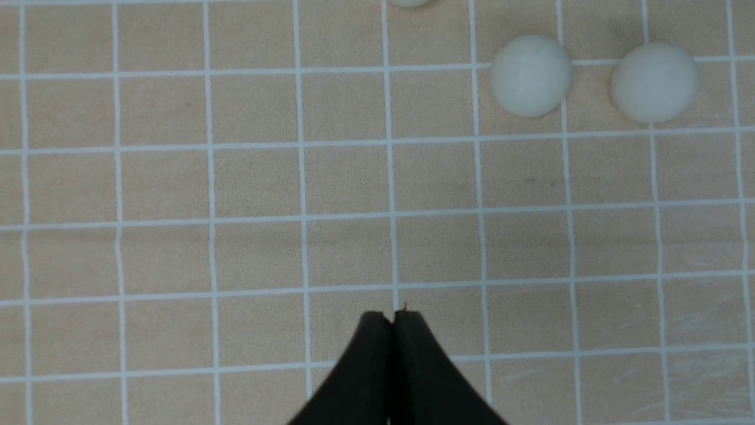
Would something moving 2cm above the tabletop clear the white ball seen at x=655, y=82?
no
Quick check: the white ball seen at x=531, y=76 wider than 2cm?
yes
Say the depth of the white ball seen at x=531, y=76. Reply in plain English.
Close to 25.4cm.
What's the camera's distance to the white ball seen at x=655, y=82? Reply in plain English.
About 25.6cm from the camera.
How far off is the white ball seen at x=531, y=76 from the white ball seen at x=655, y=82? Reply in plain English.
Around 6.0cm.
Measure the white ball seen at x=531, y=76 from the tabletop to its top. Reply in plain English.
I'd say 3.6cm.
